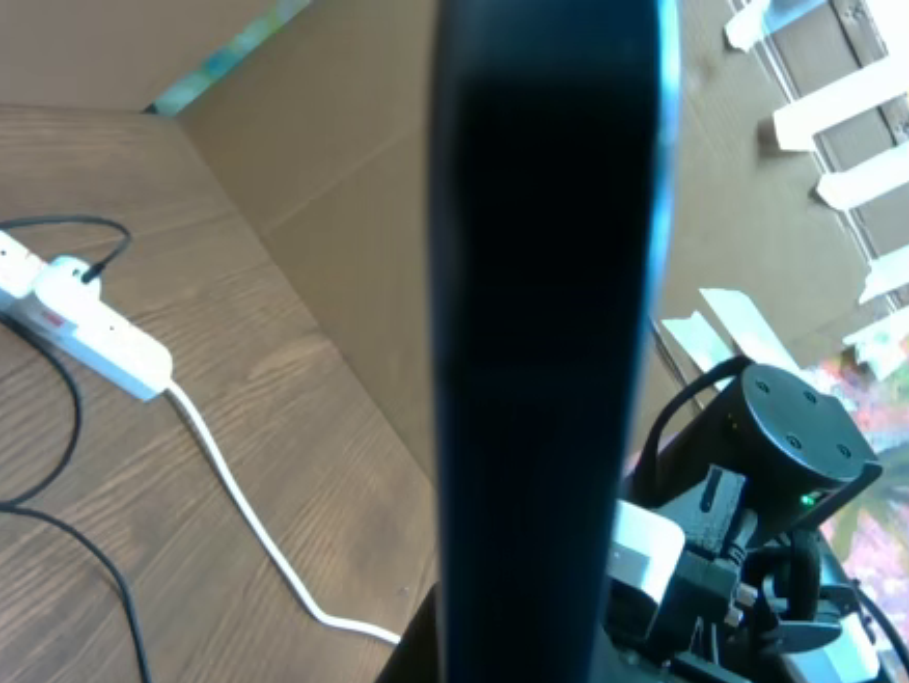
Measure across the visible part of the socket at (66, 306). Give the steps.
Physical span ≈ 6.3 cm
Opposite edges: (45, 340), (82, 282)
Apparent span = √((82 - 45)² + (340 - 282)²) = 69 px
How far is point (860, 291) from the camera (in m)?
0.957
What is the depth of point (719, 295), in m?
0.981
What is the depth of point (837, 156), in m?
0.903
